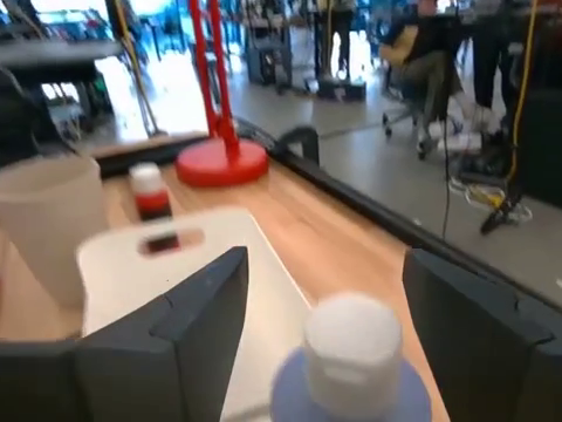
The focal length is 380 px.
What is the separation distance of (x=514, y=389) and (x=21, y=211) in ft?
1.155

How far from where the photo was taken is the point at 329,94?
4415 mm

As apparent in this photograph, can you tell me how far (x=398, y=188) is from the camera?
7.928 ft

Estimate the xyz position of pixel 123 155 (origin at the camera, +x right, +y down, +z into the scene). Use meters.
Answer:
(-0.272, -0.096, 0.668)

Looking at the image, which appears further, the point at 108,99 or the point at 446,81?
the point at 108,99

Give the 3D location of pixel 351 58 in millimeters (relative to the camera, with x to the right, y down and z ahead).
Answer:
(867, -1862, 4586)

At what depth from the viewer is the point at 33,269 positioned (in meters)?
0.343

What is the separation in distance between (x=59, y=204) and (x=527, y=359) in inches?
13.72

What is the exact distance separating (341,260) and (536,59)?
2439 millimetres

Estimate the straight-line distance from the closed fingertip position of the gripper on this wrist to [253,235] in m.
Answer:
0.212

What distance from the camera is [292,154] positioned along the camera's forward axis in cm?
62.4

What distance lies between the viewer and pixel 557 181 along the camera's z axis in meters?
2.012

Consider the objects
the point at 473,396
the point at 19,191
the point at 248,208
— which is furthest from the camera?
the point at 248,208

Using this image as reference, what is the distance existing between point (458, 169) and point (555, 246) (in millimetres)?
872

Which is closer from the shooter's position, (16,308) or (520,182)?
(16,308)

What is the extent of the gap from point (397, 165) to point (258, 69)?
3192 millimetres

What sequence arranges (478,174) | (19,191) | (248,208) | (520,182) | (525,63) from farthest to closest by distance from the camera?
(478,174)
(520,182)
(525,63)
(248,208)
(19,191)

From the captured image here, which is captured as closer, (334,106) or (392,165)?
(392,165)

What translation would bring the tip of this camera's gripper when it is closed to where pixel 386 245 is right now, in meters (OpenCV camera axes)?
(0.103, 0.019, 0.307)

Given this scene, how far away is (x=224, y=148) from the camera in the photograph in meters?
0.633

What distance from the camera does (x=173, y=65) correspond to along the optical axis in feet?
15.897

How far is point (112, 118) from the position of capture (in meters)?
4.066

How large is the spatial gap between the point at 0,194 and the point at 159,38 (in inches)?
194.80

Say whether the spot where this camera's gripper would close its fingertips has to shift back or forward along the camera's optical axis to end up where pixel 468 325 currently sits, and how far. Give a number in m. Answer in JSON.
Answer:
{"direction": "back", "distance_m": 0.036}

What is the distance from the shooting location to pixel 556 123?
1.921 m

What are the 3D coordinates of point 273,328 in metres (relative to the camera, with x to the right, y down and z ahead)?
(-0.005, 0.082, 0.266)

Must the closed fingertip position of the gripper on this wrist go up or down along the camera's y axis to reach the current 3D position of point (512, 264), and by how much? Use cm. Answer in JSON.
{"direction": "down", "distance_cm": 22.3}
